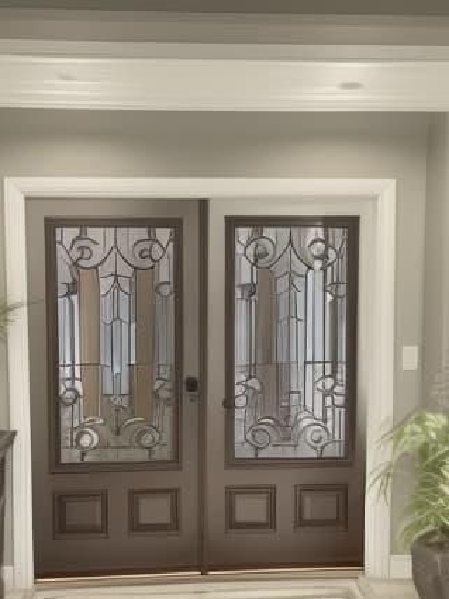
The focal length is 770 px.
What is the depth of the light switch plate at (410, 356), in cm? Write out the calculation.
Endpoints: (410, 345), (410, 371)
True size ≈ 12.9 cm
Size in the image = 371 − 345 = 26 px
Distance = focal length × true size ÷ size in the image = 770 × 12.9 ÷ 26 = 382.0 cm
